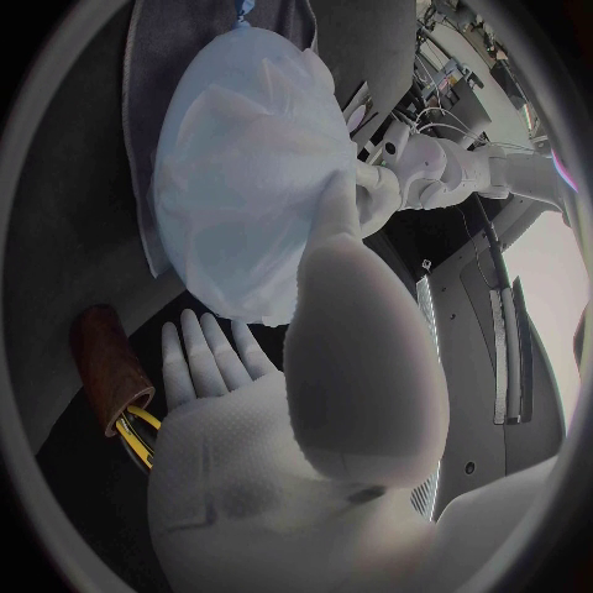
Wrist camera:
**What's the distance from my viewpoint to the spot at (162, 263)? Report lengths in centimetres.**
19.1

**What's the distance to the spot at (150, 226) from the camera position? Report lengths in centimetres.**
14.5

